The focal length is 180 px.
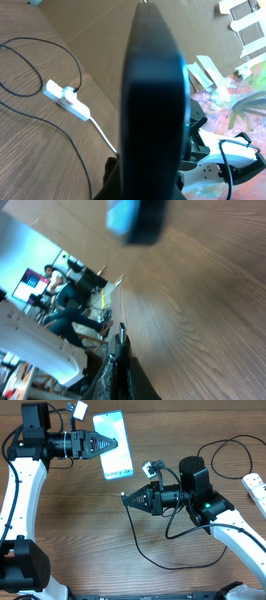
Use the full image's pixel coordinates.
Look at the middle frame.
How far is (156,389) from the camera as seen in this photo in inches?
15.95

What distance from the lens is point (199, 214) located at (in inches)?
25.43

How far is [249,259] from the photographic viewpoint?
392 millimetres

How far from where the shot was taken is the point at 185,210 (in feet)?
2.440

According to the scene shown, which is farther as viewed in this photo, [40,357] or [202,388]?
[40,357]

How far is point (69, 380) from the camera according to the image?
381 mm

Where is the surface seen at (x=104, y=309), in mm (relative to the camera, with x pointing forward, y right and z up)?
(3044, -485, -155)

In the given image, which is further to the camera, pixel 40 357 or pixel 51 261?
pixel 51 261

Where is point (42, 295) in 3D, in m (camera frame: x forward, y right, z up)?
(2.732, -1.394, 0.064)

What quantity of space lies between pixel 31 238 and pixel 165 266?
3.577 m

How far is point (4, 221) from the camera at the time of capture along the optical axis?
124.90 inches

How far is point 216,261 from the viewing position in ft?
1.514

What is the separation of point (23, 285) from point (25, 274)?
0.180 metres

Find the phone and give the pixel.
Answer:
(136, 219)

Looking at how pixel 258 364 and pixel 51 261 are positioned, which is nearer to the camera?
pixel 258 364

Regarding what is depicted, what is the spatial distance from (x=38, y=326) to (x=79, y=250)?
1.664 ft

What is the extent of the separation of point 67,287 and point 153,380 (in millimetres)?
3341

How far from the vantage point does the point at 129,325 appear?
0.628 metres
